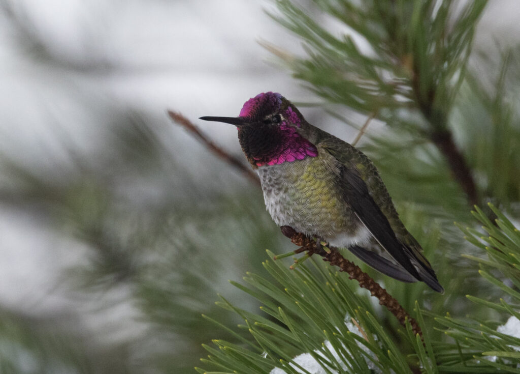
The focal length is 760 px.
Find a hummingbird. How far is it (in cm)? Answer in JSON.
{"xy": [325, 188], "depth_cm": 22.5}
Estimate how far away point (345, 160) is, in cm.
22.6
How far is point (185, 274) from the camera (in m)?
0.274
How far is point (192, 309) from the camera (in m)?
0.268
